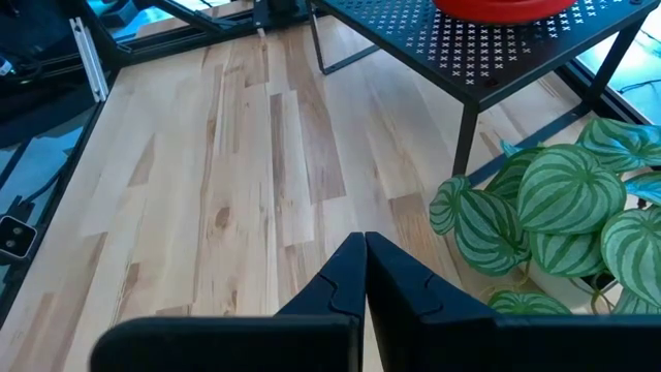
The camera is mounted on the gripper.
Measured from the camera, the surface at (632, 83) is 1567 mm away.
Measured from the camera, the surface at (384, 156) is 425 mm away.
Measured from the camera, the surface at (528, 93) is 450 mm away.
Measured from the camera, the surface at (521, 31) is 306 mm away.
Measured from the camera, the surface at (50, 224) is 450 mm away.
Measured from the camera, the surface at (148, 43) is 706 mm away.
